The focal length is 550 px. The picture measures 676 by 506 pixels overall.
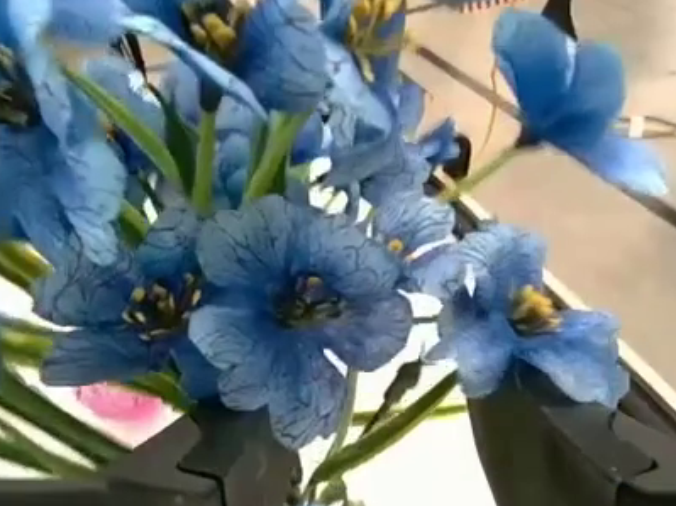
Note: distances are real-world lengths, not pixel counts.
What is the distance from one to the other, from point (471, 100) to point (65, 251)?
8.327 ft

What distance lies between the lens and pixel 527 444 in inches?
3.40

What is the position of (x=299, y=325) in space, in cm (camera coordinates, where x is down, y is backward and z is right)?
(1.2, -9.1, -0.7)

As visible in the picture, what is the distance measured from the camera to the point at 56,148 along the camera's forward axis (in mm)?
95

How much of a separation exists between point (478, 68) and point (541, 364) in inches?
111.25

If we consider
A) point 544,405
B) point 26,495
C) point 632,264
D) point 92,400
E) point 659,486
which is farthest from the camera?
point 632,264

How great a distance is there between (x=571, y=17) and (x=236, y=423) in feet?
11.678

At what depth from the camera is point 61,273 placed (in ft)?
0.311

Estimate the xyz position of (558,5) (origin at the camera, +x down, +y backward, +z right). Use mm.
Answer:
(-1221, -2747, 1088)

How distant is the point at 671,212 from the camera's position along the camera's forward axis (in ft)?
6.216

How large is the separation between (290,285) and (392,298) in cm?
1.7

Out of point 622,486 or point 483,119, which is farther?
point 483,119

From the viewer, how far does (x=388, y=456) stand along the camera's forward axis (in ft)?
1.107

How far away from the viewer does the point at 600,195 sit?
1984 millimetres

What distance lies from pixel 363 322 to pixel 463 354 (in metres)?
0.018

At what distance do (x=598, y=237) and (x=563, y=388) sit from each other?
6.293 ft

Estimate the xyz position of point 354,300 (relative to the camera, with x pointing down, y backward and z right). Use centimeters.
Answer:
(0.8, -9.1, 0.3)

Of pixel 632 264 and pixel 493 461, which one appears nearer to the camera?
pixel 493 461

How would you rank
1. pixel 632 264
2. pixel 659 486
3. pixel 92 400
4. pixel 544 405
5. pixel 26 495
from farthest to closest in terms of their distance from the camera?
1. pixel 632 264
2. pixel 92 400
3. pixel 544 405
4. pixel 659 486
5. pixel 26 495

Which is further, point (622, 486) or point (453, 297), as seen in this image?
point (453, 297)

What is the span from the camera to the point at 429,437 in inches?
13.68

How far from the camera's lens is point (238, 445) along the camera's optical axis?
0.243ft

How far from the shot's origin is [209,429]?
71 mm
